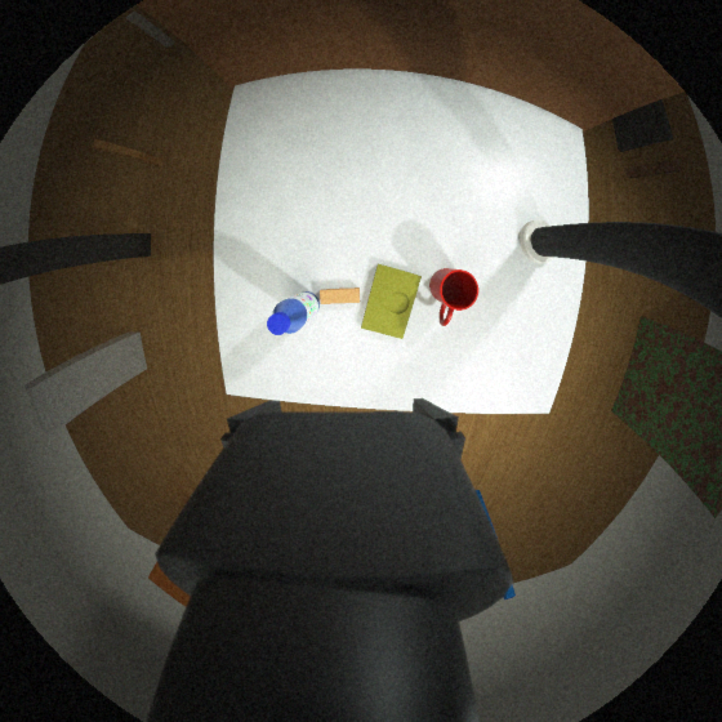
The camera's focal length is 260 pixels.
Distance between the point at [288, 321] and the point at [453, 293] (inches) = 12
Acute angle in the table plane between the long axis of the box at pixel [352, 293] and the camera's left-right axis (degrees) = 2
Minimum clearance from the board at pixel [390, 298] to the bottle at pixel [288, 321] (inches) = 3
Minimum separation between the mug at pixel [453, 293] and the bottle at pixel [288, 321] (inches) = 8
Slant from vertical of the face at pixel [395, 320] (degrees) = 88
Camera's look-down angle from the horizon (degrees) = 69
